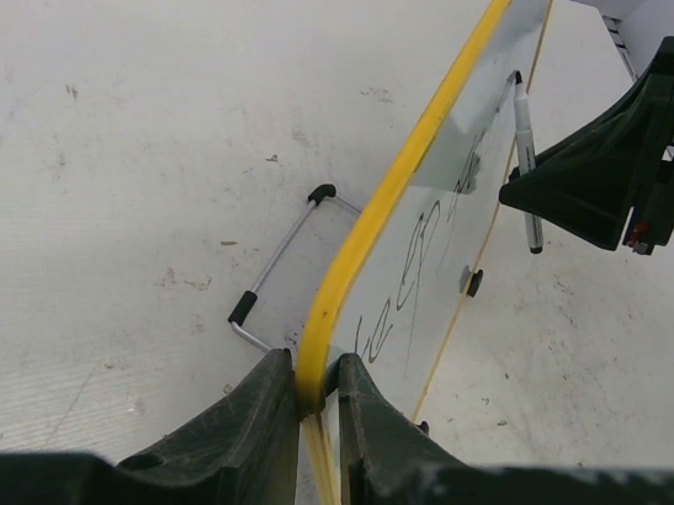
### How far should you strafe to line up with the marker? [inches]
Right: 4.7 inches

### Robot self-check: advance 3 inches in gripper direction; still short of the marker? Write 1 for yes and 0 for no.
1

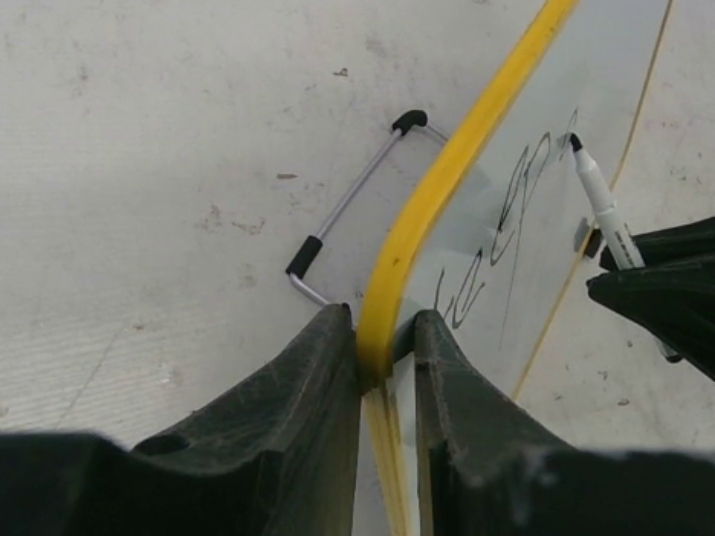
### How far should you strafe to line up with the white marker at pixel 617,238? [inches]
Right: 3.6 inches

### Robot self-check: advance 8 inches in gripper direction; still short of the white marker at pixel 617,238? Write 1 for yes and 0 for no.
0

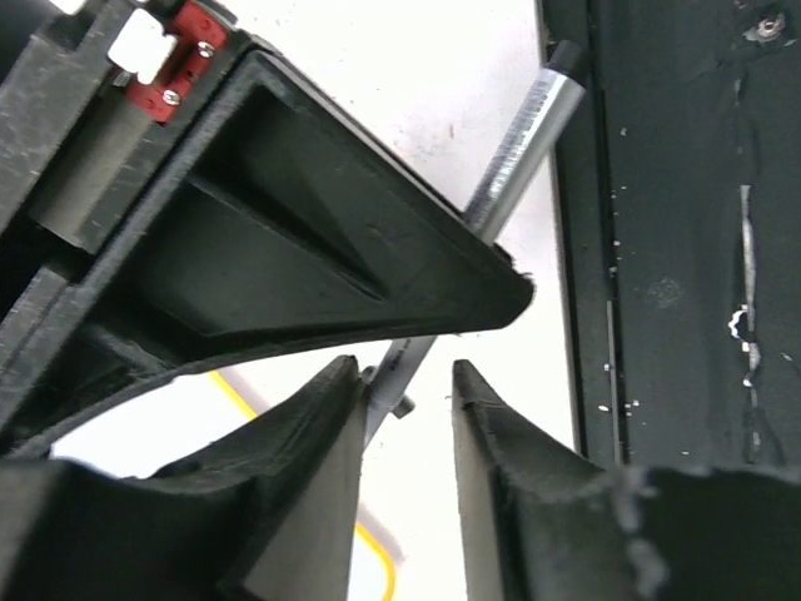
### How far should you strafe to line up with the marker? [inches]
Right: 1.4 inches

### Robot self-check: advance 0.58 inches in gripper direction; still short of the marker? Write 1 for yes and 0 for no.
1

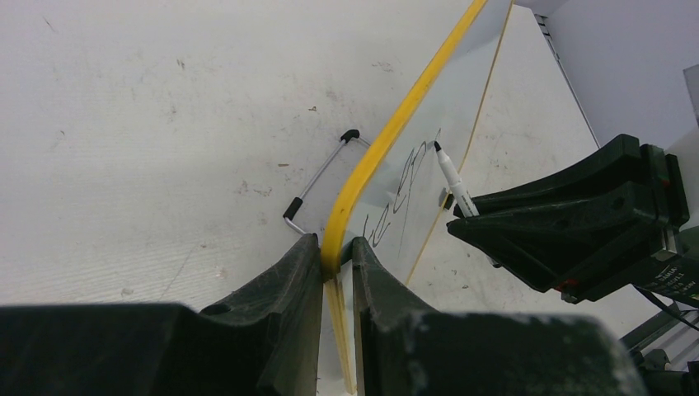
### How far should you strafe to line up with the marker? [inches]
Right: 3.3 inches

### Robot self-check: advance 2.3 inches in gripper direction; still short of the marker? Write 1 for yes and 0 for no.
1

